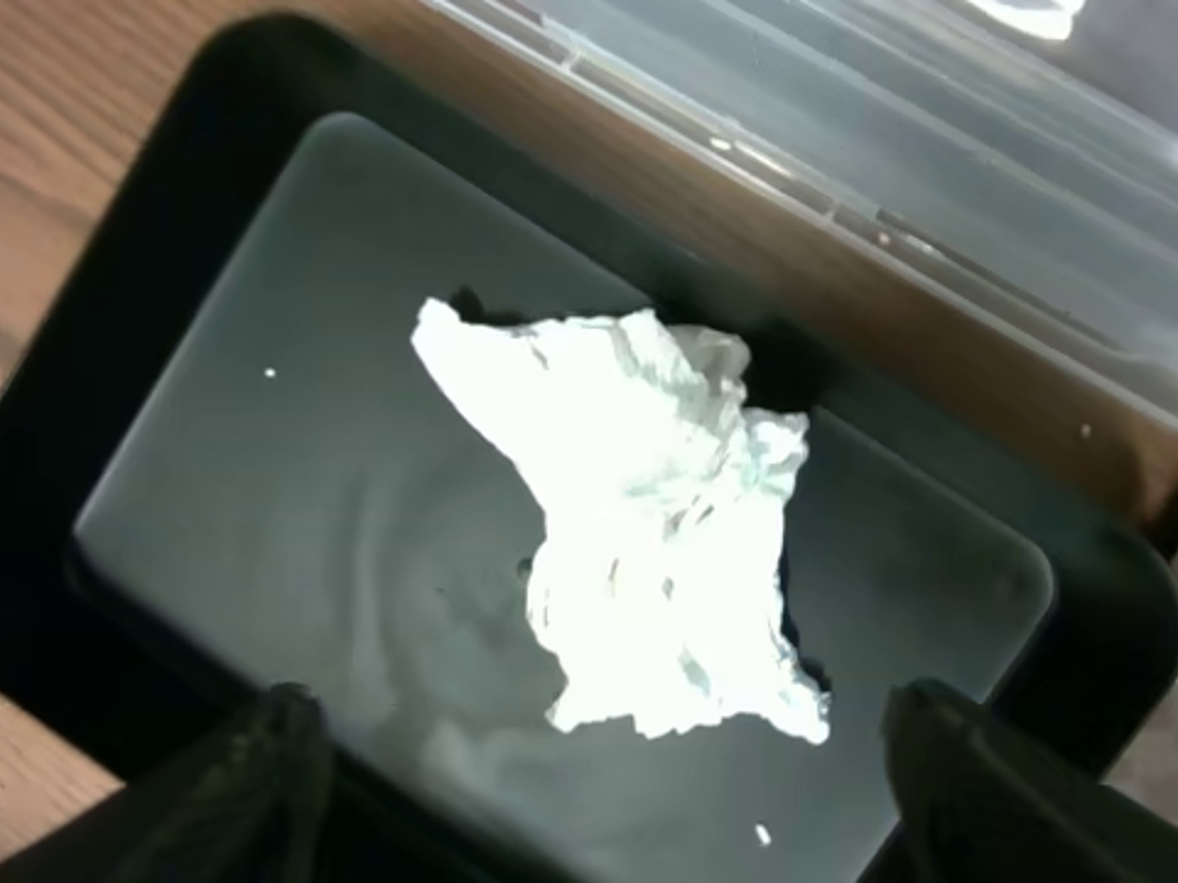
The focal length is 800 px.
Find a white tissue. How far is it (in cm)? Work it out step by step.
Location: (602, 396)
Endpoints: (604, 318), (637, 729)
Size in pixels = √((637 - 604)² + (729 - 318)²) = 412 px
Physical size ≈ 11.4 cm
Depth = focal length × physical size / size in pixels = 800 × 11.4 / 412 = 22.1 cm
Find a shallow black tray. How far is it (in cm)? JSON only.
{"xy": [276, 74], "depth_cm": 21.1}
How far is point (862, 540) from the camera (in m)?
0.216
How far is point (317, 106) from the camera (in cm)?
22.6
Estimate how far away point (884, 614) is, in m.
0.216
